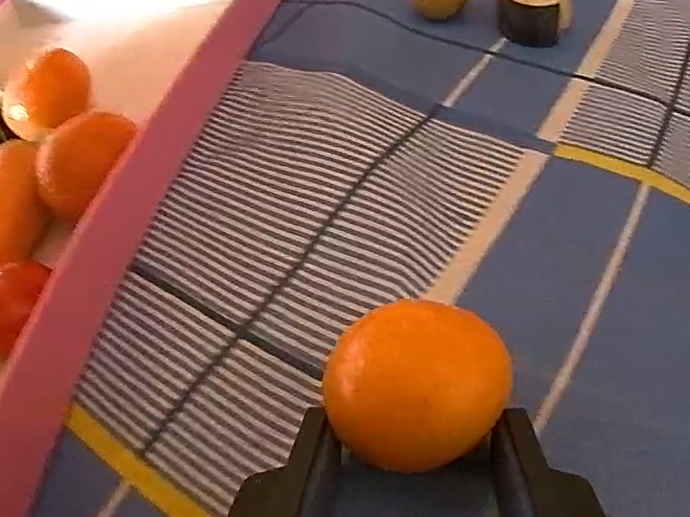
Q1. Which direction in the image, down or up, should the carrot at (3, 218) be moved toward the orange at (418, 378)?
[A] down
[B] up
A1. A

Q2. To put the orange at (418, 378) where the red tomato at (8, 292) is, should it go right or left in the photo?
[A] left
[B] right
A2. A

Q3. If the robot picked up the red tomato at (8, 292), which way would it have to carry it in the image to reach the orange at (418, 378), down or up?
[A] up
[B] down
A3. B

